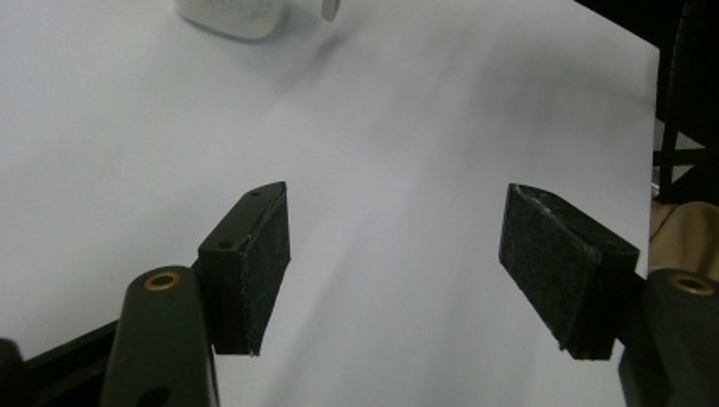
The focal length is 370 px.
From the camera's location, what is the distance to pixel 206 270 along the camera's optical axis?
7.1 cm

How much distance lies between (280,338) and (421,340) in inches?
2.85

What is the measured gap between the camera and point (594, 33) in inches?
14.47

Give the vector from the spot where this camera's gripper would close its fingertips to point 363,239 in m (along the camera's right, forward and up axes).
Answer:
(-0.007, 0.099, -0.019)

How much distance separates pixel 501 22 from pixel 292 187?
264mm

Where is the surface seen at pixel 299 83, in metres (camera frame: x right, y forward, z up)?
(-0.041, 0.251, 0.082)

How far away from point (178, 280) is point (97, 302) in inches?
5.15

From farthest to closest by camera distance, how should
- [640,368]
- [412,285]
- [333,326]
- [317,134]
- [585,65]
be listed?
[585,65], [317,134], [412,285], [333,326], [640,368]

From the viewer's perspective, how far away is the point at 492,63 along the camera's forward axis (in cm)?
31.1

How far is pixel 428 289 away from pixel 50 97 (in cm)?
23.6

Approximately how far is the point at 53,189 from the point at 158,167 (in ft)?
0.159

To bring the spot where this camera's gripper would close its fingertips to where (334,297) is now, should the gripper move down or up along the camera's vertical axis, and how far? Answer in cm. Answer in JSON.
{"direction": "down", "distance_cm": 4.7}

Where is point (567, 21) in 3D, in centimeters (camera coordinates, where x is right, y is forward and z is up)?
(20.8, 36.6, 18.3)

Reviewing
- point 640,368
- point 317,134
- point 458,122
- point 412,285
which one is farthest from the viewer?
point 458,122

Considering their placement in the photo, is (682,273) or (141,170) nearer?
(682,273)

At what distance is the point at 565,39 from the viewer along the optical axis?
35.1 centimetres

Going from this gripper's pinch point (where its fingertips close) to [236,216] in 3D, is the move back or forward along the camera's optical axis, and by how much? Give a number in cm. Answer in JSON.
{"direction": "back", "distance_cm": 2.7}

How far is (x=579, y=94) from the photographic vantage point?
1.049 feet

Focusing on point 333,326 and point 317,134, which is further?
point 317,134

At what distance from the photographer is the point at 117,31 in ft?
0.771

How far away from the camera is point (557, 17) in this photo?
36.4 centimetres

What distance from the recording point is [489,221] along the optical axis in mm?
237

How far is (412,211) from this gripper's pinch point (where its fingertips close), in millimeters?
118

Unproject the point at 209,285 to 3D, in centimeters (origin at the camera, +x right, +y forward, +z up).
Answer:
(-2.9, 7.2, -1.6)

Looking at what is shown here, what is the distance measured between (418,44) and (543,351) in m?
0.239

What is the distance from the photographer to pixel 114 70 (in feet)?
0.727

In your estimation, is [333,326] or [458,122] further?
[458,122]
